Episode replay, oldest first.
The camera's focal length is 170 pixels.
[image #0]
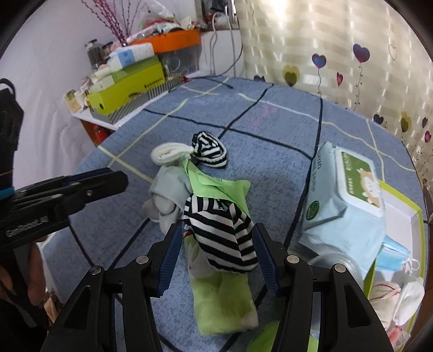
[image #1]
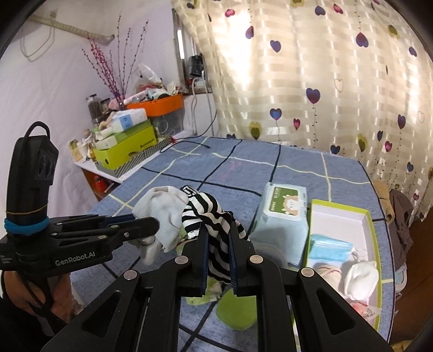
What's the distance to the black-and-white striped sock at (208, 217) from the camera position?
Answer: 121 millimetres
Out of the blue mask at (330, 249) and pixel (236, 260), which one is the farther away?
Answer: The blue mask at (330, 249)
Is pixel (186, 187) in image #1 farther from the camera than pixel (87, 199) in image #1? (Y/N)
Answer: N
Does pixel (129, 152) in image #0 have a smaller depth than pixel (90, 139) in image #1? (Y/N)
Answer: Y
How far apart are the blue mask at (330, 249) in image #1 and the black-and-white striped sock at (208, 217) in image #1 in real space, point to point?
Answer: 232 millimetres
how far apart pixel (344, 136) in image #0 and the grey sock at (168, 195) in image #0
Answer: 364 millimetres
